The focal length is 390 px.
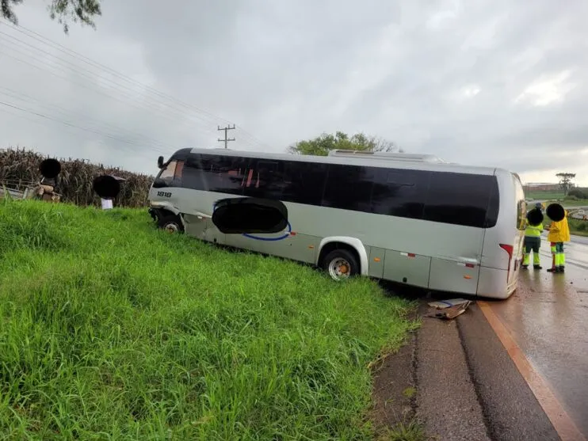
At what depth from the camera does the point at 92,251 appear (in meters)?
6.37

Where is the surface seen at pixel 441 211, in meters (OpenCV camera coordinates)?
(2.50, -0.15, 6.55)

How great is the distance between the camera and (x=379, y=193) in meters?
7.14

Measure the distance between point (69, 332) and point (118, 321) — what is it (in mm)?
425

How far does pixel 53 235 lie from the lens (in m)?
6.61

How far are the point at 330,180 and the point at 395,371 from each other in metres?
4.53

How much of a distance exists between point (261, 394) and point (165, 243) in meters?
6.17

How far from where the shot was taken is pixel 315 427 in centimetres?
256

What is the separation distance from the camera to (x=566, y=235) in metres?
9.97

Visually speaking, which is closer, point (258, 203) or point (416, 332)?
point (416, 332)

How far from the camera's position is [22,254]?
5602 mm

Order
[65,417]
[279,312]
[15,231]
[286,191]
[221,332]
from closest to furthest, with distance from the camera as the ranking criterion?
[65,417] < [221,332] < [279,312] < [15,231] < [286,191]

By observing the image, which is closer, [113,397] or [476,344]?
[113,397]

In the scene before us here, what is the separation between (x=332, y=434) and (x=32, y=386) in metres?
2.05

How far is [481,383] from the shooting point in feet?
11.5

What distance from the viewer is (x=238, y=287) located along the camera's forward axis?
5.14 metres

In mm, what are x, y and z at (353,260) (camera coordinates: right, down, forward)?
(1116, 754, 7219)

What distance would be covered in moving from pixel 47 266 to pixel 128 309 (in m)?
1.81

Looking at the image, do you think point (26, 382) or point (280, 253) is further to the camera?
point (280, 253)

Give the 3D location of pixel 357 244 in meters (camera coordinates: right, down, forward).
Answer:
(1.19, 0.44, 7.20)

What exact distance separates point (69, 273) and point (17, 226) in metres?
3.10

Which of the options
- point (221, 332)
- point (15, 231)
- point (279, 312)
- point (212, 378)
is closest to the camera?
point (212, 378)

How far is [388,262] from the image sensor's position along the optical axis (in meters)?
6.93
